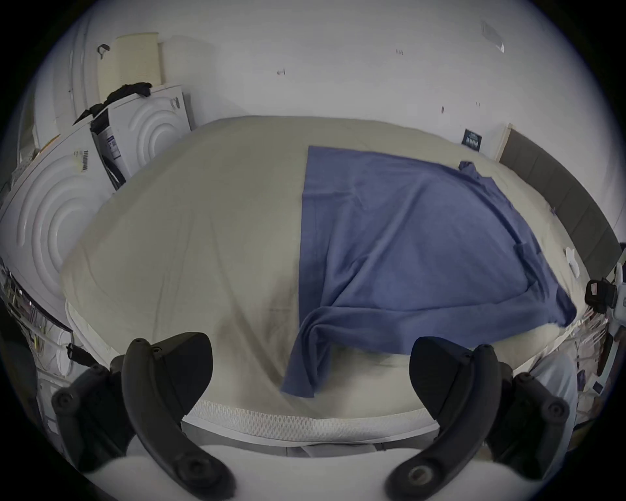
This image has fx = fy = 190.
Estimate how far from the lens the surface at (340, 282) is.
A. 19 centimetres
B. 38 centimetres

A.

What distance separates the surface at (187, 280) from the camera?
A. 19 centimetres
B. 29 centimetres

A.

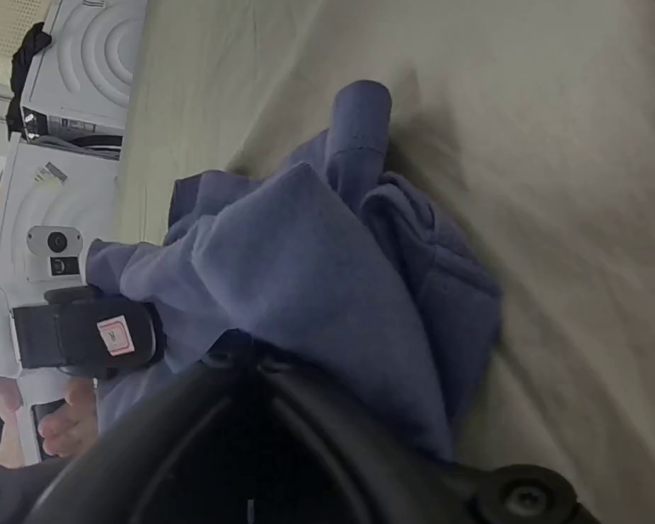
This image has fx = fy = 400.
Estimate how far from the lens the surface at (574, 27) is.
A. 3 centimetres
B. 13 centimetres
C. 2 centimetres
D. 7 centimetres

D.

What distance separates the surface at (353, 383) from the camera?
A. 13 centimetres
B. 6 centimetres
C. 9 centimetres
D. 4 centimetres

C.

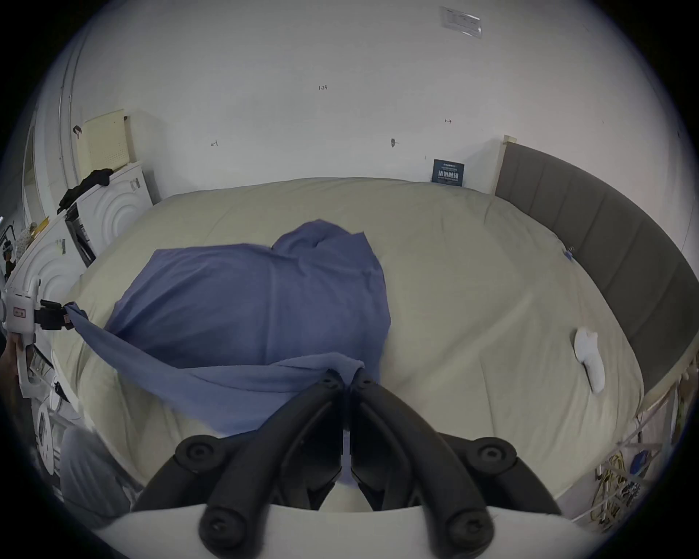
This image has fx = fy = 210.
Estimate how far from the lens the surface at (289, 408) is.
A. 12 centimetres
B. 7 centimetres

B.

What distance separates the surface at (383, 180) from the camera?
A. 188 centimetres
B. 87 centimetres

B.

